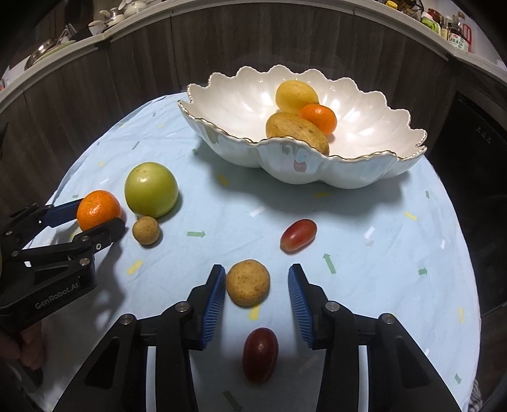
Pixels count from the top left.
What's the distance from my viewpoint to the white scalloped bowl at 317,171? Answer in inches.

~4.8 inches

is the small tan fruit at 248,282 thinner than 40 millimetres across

Yes

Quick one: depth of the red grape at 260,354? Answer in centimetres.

~8.3 centimetres

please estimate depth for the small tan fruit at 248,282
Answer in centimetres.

~10.4 centimetres

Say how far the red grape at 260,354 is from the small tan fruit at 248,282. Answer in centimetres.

~4.1 centimetres

